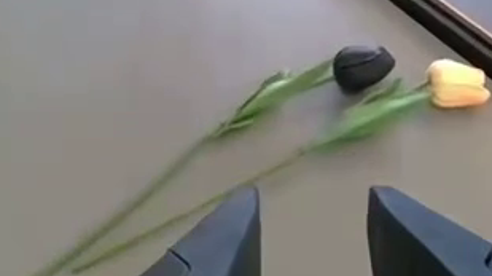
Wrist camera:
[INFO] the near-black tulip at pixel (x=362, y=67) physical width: 4.5 centimeters
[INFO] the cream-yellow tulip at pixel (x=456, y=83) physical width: 4.3 centimeters
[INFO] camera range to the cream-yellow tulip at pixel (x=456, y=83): 38.4 centimeters
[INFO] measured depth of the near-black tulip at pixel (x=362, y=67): 39.2 centimeters
